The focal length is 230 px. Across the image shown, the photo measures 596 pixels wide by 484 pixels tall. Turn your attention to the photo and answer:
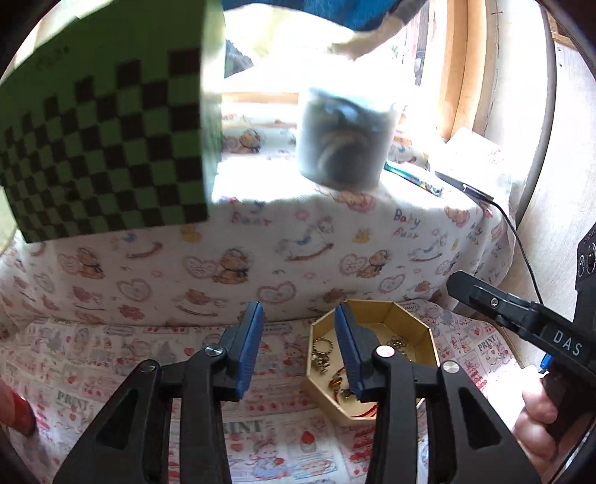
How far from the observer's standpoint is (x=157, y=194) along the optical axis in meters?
0.10

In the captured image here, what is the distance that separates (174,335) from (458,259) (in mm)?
356

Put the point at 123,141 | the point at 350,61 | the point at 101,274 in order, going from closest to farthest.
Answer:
the point at 123,141, the point at 350,61, the point at 101,274

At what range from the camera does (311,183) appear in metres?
0.17

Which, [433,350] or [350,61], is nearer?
[350,61]

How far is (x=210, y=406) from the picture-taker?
0.163ft

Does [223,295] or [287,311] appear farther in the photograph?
[287,311]

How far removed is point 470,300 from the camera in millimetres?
115

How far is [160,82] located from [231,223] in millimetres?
100

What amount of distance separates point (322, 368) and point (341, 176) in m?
0.17

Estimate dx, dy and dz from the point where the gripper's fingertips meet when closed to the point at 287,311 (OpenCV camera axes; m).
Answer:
(-0.009, 0.028, 0.094)

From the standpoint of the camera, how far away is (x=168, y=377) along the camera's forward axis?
0.06 meters

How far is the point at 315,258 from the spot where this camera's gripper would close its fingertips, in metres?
0.07

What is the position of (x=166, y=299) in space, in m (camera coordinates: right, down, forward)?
(-0.119, 0.046, 0.182)

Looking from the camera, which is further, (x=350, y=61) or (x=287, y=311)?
(x=287, y=311)

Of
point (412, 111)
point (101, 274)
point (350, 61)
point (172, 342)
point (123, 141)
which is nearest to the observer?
point (123, 141)

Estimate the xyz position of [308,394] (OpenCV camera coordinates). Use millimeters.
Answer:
(10, 131, 175)

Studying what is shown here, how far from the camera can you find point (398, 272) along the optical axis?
9.15 inches

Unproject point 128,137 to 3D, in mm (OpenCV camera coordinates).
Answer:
(-78, -52, 76)

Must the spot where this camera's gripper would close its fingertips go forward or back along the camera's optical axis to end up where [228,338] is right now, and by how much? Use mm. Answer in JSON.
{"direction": "back", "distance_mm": 44}

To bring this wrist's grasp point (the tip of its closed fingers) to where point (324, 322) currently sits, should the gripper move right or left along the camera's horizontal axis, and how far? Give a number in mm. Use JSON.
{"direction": "right", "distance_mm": 26}

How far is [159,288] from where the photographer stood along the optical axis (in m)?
0.17

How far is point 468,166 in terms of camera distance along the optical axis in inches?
10.52

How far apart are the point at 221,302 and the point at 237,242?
70mm

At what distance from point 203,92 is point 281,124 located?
0.15 m

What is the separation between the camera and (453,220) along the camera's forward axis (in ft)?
0.62

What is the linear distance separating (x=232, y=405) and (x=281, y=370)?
0.187 ft
